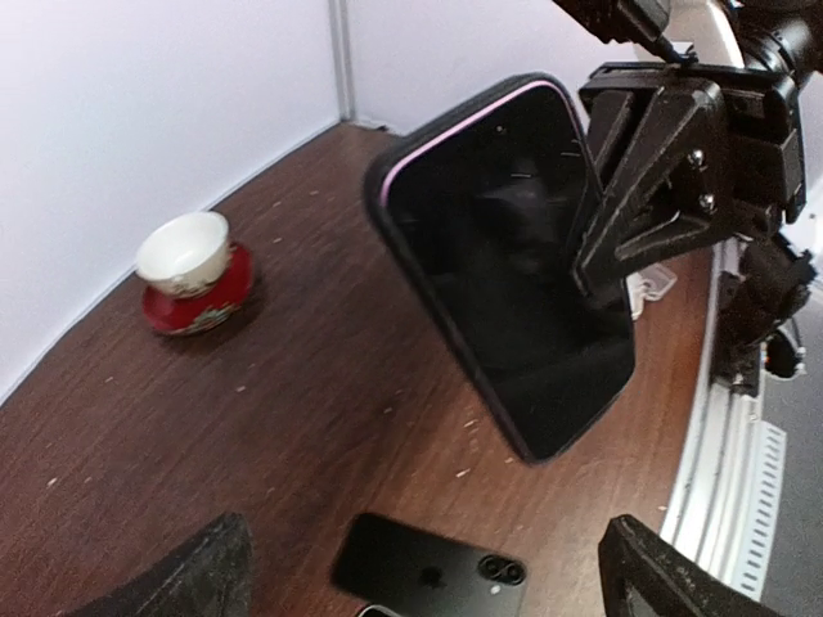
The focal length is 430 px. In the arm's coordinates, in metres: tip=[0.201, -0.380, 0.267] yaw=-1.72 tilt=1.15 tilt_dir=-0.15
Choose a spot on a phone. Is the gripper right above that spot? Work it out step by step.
Phone: at (481, 202)
Where the gripper would land: (426, 610)
Offset right in the picture ≈ 0.016 m
Offset up in the picture ≈ 0.083 m
Picture right, in the arm's axes = (cos(yaw), sin(yaw)) = (cos(-1.72), sin(-1.72)) = (-0.149, -0.989)
Picture up, in the arm's axes = (-sin(yaw), cos(yaw)) = (0.989, -0.149)
Move = offset right · picture right + offset up · picture up = 0.016 · (-0.149, -0.989) + 0.083 · (0.989, -0.149) = (0.080, -0.028) m
New position = tip + move = (0.201, -0.380) + (0.080, -0.028) = (0.281, -0.408) m
Distance to move = √(0.080² + (-0.028)²) = 0.085 m
Lined up (within 0.02 m)? 0.085 ≥ 0.02, so no
